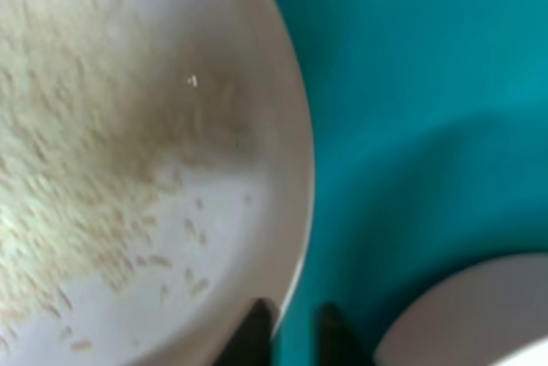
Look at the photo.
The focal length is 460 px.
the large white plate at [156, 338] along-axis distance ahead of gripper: 1.0in
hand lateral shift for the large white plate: 1.6in to the left
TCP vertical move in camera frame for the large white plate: down
